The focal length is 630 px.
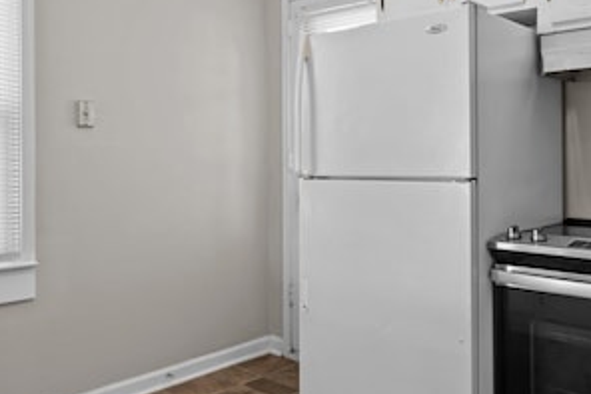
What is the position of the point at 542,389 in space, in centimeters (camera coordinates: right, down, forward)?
(82, 63, 209)

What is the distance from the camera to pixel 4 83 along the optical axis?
293 cm

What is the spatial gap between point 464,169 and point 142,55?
202cm

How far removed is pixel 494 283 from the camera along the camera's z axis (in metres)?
2.16

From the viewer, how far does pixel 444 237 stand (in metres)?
2.15

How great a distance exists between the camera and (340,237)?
250cm

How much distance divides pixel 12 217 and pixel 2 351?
598mm

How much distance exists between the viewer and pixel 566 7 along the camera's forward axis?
2.18m

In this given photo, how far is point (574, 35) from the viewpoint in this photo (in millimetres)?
2217

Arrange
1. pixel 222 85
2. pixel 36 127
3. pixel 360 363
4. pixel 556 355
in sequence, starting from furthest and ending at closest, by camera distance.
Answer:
pixel 222 85, pixel 36 127, pixel 360 363, pixel 556 355

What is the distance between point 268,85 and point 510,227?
7.12 feet

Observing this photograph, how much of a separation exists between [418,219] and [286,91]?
1.86 m

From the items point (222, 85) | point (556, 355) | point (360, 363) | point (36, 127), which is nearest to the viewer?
point (556, 355)

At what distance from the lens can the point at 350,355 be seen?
2510 millimetres

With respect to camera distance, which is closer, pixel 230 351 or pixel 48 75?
pixel 48 75

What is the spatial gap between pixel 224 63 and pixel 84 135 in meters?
0.98

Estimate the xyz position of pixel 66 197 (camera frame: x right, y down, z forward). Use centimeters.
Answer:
(-110, -1, 318)

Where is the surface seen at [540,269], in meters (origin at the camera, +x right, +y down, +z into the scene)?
(0.80, 0.23, 2.04)

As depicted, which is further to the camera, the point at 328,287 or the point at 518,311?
the point at 328,287

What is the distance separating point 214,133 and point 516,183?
2011 millimetres

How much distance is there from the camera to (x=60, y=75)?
3108 mm

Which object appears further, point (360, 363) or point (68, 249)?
point (68, 249)

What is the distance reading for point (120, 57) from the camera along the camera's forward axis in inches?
130
